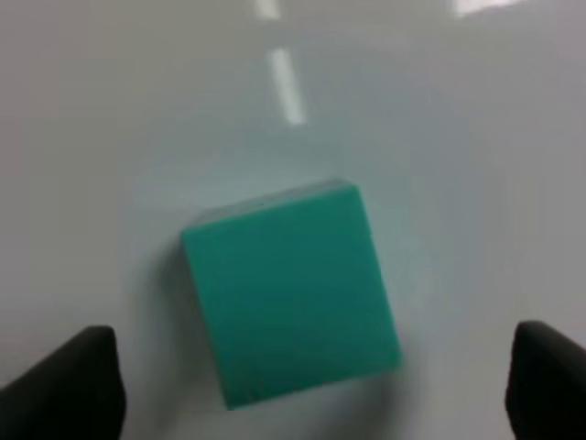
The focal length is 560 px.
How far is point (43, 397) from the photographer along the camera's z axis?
89mm

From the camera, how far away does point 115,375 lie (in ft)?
0.39

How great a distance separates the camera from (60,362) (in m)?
0.10

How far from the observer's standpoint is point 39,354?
6.20 inches

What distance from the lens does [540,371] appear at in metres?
0.11

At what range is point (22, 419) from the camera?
83 millimetres

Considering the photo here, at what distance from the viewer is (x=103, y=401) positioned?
0.11 meters

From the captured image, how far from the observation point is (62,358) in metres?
0.10

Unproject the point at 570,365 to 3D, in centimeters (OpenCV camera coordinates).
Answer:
(4.8, 2.5, 9.7)

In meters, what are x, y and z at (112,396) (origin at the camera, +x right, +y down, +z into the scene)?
(-0.037, 0.036, 0.114)

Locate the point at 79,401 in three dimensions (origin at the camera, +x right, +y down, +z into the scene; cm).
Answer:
(-3.8, 3.2, 10.0)

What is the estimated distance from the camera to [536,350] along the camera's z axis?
0.11m
